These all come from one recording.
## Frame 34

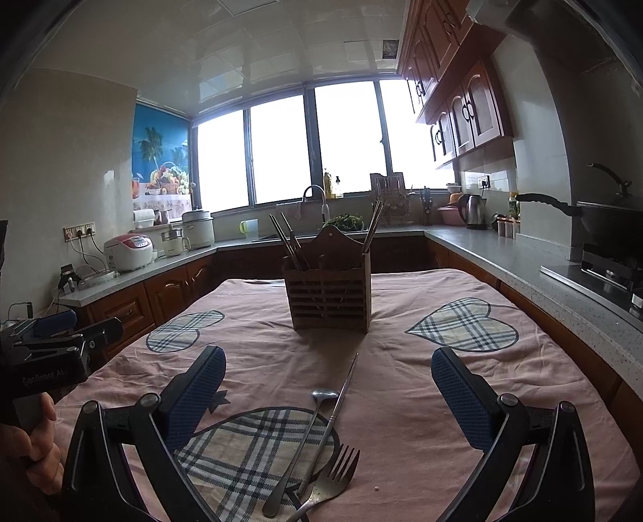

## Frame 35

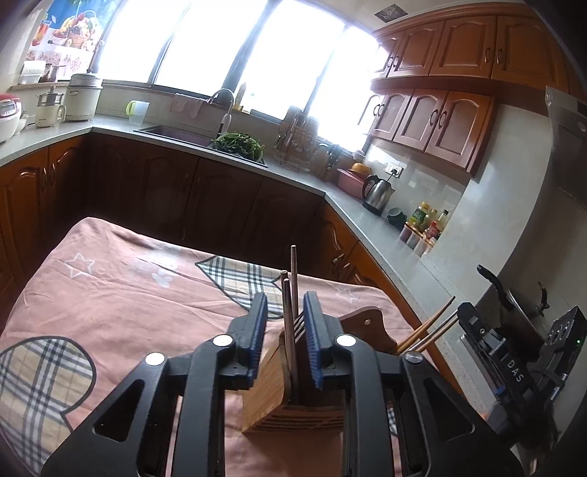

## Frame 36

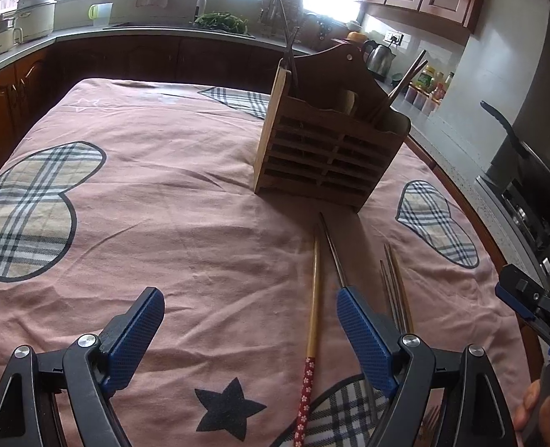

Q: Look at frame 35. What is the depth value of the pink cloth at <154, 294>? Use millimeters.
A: 308 millimetres.
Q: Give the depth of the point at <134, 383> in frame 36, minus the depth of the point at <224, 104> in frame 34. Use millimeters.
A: -1890 millimetres.
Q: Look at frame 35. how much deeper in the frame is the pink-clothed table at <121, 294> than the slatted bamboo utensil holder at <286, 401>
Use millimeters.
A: 137 millimetres.
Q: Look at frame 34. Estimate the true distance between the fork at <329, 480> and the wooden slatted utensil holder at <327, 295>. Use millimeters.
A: 301 millimetres.
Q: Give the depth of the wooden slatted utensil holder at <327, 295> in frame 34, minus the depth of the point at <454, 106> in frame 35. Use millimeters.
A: -302 millimetres.
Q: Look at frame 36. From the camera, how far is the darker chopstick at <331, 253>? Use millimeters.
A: 255 millimetres.
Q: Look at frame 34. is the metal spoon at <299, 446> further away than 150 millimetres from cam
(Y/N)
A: Y.
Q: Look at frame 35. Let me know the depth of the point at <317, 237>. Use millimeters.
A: 1200 millimetres.
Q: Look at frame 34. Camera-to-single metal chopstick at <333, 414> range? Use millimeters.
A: 237 millimetres.
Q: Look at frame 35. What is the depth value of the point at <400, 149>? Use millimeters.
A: 1312 millimetres.
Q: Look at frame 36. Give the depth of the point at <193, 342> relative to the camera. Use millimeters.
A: 154 millimetres.
